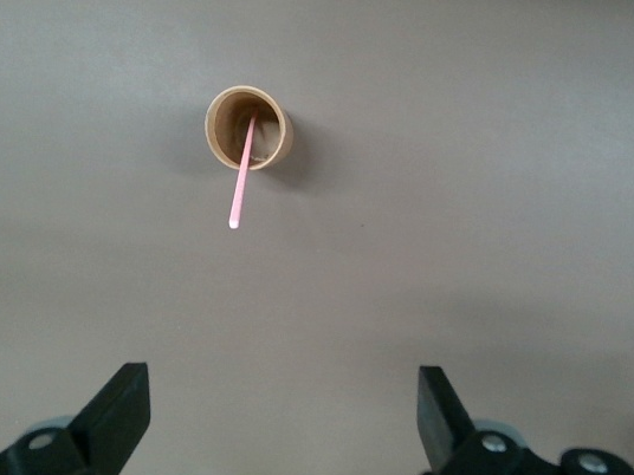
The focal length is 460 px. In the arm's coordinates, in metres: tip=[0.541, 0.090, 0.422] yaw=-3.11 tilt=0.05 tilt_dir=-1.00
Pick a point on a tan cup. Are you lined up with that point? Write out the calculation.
Tan cup: pixel (233, 108)
Spot straight below the gripper: (315, 230)
Offset right in the picture ≈ -0.085 m
Offset up in the picture ≈ 0.146 m
Picture right, in the arm's axes = (cos(yaw), sin(yaw)) = (cos(-3.11), sin(-3.11)) = (-1.000, -0.032)
Picture up, in the arm's axes = (-sin(yaw), cos(yaw)) = (0.032, -1.000)
Move = offset right · picture right + offset up · picture up = -0.085 · (-1.000, -0.032) + 0.146 · (0.032, -1.000) = (0.090, -0.143) m
New position = tip + move = (0.541, 0.090) + (0.090, -0.143) = (0.631, -0.053) m
Length of the move = √(0.090² + (-0.143)²) = 0.169 m
Lined up (within 0.02 m)? 0.169 ≥ 0.02, so no
